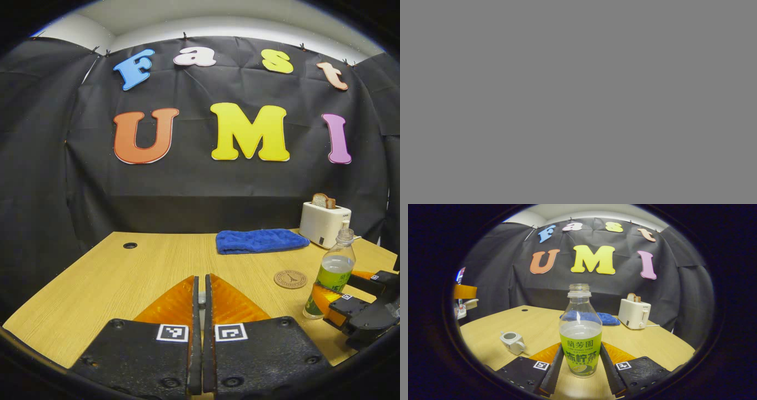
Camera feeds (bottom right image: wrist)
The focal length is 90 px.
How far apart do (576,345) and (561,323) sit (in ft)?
0.127

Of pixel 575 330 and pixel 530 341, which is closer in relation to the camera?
pixel 575 330

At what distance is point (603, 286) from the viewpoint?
63.0 cm

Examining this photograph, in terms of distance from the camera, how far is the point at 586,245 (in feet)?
2.036

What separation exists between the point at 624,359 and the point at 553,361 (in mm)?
82

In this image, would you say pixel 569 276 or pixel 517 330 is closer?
pixel 517 330

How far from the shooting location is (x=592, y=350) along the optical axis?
0.103 metres

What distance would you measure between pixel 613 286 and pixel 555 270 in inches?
20.16

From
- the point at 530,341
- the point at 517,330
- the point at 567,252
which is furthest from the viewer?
the point at 567,252

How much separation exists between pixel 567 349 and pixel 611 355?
0.060m

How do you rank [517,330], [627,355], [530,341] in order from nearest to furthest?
[627,355]
[530,341]
[517,330]

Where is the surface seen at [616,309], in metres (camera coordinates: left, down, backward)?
(-0.257, 0.052, -0.645)

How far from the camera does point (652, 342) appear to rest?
25.0cm

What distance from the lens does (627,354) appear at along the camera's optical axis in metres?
0.084

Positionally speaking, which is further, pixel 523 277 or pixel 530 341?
pixel 523 277

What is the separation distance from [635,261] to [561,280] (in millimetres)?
650

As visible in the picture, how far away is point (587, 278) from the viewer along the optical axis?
2.130 feet

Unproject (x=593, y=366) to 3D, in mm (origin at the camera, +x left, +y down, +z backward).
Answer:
(-17, 120, -114)

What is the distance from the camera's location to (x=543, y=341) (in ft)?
0.844

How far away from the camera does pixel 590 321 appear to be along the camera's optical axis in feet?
0.351

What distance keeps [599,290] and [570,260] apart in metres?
0.396

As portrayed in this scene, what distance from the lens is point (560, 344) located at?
126 millimetres

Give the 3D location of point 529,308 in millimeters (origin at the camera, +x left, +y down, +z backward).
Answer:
(482, 43, -681)
